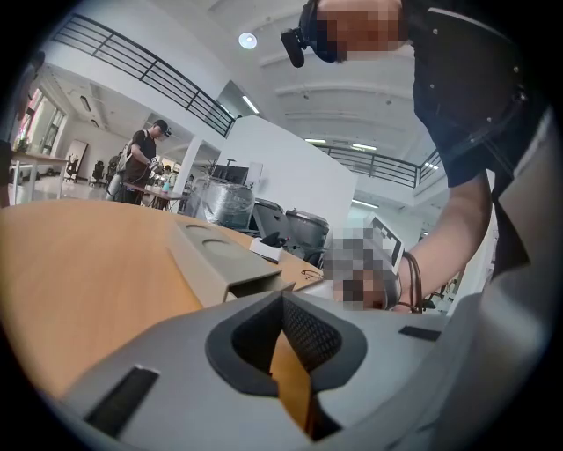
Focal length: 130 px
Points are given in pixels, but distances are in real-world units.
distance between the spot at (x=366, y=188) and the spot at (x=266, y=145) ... 10.9 ft
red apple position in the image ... No red apple visible
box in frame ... Yes
